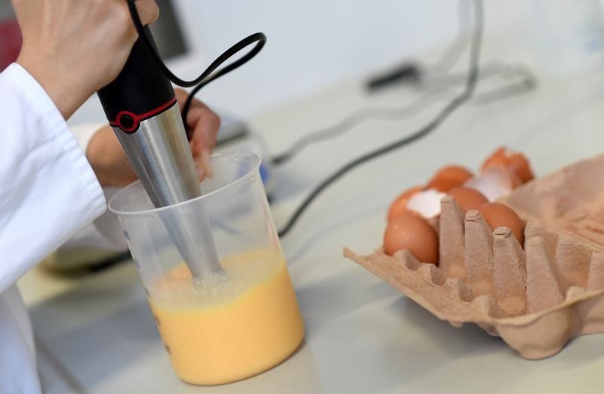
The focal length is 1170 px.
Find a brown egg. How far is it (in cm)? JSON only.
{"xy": [412, 238], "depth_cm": 92.5}
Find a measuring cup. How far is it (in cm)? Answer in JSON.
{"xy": [224, 298], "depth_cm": 85.7}
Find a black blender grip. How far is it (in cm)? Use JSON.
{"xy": [137, 90], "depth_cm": 82.5}
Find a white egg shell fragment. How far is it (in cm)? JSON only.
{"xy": [491, 183], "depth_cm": 100.3}
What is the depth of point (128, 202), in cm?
90.9
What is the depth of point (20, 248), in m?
0.833
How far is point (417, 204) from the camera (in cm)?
101.0
